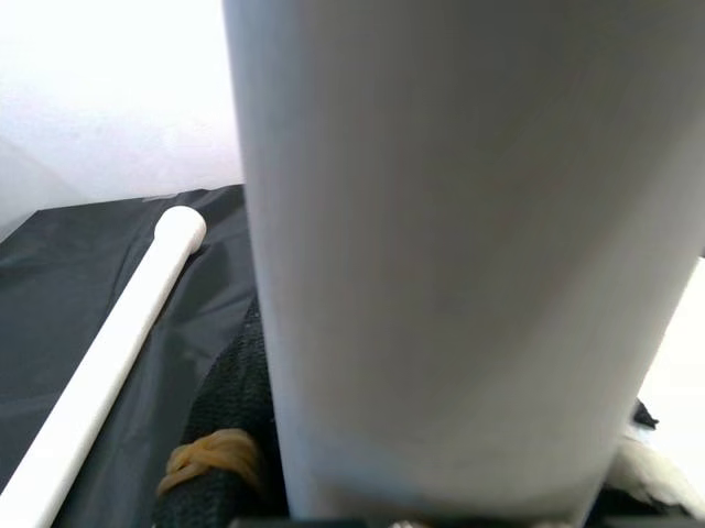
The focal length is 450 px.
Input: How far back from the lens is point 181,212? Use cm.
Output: The camera is 44.8cm from point 181,212.
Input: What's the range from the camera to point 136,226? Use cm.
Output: About 52.9cm from the camera.
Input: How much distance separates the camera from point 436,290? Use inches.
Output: That's 2.0in.
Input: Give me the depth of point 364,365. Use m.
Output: Point 364,365 sits about 0.056m away.
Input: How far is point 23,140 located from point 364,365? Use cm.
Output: It's about 74.3cm.
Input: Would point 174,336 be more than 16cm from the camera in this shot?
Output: yep
